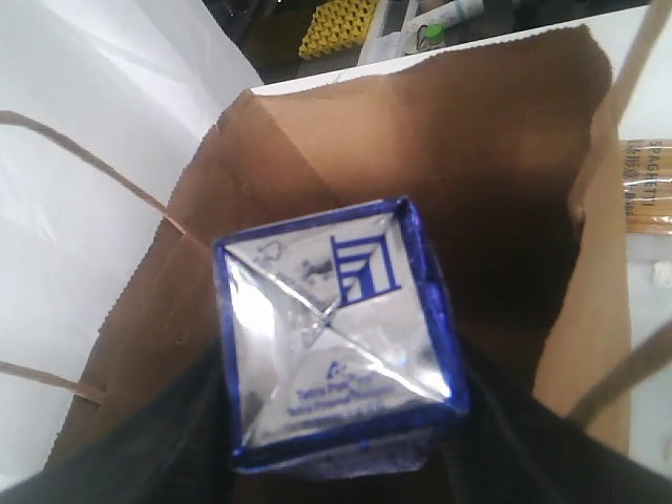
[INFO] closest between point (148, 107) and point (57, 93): point (57, 93)
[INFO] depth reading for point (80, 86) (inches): 24.0
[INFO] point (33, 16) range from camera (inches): 22.1
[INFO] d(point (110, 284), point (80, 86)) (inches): 9.4
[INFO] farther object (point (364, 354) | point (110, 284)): point (110, 284)
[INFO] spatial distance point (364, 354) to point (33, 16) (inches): 24.7
